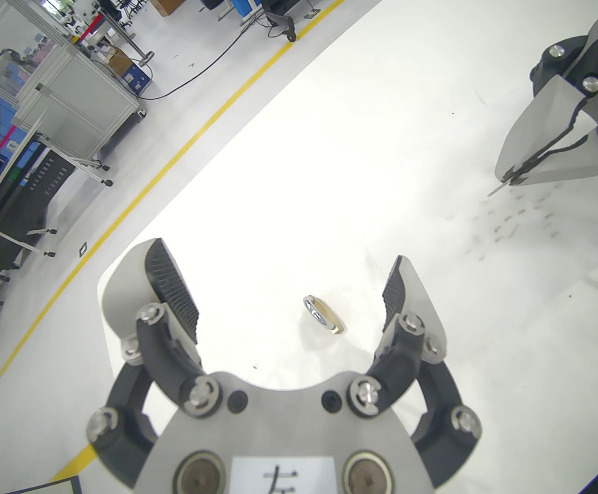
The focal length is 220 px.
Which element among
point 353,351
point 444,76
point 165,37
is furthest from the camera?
point 165,37

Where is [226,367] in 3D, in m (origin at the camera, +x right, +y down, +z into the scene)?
(-0.080, 0.150, 0.273)

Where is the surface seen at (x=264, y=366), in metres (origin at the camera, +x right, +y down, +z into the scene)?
(-0.030, 0.138, 0.256)

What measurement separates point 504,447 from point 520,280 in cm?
14.2

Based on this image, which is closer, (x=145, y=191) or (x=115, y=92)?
(x=145, y=191)

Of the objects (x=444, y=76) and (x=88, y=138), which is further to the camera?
(x=88, y=138)

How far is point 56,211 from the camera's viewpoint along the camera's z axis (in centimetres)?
251.2

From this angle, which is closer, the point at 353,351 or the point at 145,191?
the point at 353,351

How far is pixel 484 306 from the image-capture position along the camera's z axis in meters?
0.197

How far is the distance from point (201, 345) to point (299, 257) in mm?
178

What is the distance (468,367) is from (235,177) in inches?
15.19

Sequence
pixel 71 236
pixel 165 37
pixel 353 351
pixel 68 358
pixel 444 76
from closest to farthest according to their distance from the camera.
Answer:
pixel 353 351, pixel 444 76, pixel 68 358, pixel 71 236, pixel 165 37

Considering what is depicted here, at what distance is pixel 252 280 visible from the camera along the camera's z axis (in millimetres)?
299

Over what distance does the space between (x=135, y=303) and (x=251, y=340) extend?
0.724 ft

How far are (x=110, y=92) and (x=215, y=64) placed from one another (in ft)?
3.663

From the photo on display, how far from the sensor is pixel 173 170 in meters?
1.730

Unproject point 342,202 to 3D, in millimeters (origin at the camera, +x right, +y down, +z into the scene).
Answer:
(66, -57, 284)

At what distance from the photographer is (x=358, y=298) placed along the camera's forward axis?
0.241m

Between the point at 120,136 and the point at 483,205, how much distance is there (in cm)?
328.6

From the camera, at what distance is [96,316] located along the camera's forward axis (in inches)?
60.91

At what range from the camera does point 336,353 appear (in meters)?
0.232

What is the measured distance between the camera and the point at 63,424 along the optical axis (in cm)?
137.4

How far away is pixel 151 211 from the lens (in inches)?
65.57
